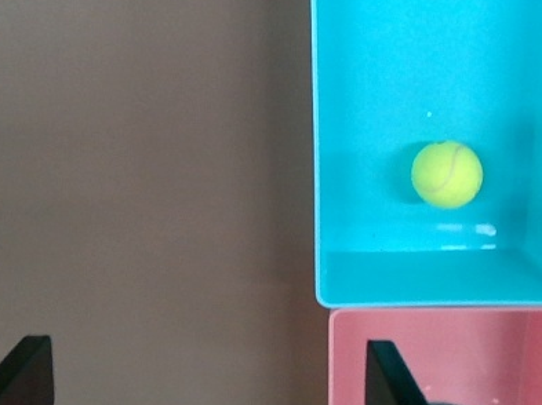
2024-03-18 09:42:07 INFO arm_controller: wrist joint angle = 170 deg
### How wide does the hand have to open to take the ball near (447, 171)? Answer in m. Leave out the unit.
0.067

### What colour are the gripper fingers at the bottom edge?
Black

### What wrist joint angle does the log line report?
The log reports a wrist joint angle of 170 degrees.

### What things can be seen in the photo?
A tennis ball, two bins and gripper fingers

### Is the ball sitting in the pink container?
No, it's in the blue one

